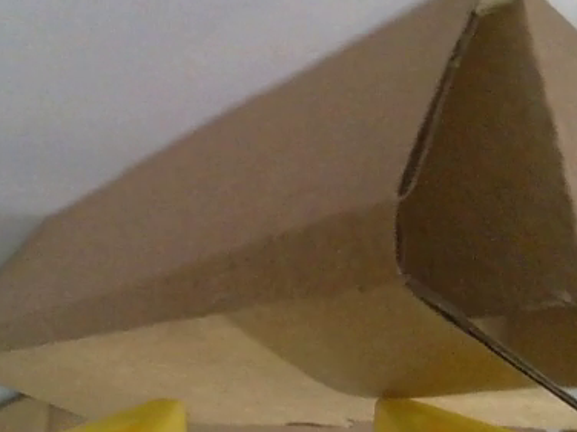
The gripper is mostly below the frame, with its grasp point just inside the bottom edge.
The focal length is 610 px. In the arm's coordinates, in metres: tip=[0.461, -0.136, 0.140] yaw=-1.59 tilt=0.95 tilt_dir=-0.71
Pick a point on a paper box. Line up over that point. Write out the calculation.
Paper box: pixel (286, 253)
Where the gripper would land: (72, 399)
Gap right in the image ≈ -0.018 m, after correcting for the viewing angle (in raw pixels, the point is right of the landing spot)
Gap up in the image ≈ 0.024 m
Image right, in the arm's axes = (cos(yaw), sin(yaw)) = (cos(-1.59), sin(-1.59)) = (-0.019, -1.000)
Image up, in the arm's axes = (-sin(yaw), cos(yaw)) = (1.000, -0.019)
Move = gap right × image right + gap up × image up = -0.018 × (-0.019, -1.000) + 0.024 × (1.000, -0.019) = (0.024, 0.018) m
New position = tip + move = (0.461, -0.136) + (0.024, 0.018) = (0.485, -0.118) m
Length of the move = √(0.024² + 0.018²) = 0.030 m
Already lined up (within 0.02 m)? 0.030 ≥ 0.02, so no
